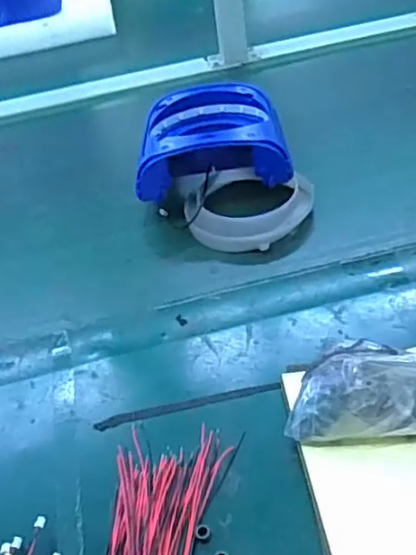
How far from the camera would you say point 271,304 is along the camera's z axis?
565 millimetres

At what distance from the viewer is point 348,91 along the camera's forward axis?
89.6cm

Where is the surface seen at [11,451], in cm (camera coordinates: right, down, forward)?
(-15.6, 13.9, 47.7)

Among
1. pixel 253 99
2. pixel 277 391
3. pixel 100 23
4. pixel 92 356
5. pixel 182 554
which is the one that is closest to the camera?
pixel 182 554

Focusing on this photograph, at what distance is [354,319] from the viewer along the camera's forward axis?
532 mm

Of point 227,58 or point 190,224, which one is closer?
point 190,224

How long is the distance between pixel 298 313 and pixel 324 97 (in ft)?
1.538

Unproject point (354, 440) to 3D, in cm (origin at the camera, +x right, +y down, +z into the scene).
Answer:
(10.6, 11.8, 43.2)

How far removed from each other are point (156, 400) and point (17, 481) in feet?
0.402

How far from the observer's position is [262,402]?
18.95 inches

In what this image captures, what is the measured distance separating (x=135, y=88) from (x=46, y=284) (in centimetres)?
43.6

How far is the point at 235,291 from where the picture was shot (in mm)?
587

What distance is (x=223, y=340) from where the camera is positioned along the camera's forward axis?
53.8 centimetres

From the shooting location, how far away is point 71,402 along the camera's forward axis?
0.510 m

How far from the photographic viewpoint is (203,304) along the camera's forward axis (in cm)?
57.8

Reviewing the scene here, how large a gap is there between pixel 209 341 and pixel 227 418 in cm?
8.6

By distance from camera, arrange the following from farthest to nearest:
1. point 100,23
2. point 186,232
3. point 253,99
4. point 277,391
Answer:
1. point 100,23
2. point 253,99
3. point 186,232
4. point 277,391

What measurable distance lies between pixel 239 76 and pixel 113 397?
1.979 ft

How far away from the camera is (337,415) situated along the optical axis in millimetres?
423

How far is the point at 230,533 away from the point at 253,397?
4.60 inches

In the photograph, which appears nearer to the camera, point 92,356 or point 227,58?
point 92,356

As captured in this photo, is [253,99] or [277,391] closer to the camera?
[277,391]

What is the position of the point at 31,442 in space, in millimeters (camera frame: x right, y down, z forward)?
(-142, 133, 482)
